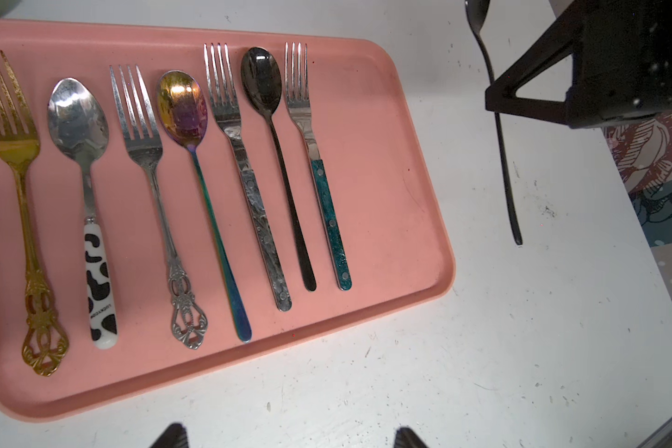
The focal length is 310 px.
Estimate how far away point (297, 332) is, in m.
0.26
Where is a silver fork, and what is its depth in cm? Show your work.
Pixel: (222, 93)
Edges: (210, 43), (276, 306)
Apparent span = √((276 - 210)² + (306 - 43)²) = 271 px
Actual span ≈ 23.2 cm
Distance from the camera = focal length × actual span / apparent span = 310 × 23.2 / 271 = 26.5 cm
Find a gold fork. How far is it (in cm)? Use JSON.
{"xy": [16, 142], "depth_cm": 22.1}
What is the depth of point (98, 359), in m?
0.21
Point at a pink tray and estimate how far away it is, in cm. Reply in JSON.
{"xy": [398, 250], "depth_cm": 31.3}
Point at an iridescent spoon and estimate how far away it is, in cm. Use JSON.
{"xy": [179, 97], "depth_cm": 25.2}
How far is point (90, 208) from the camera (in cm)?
22.9
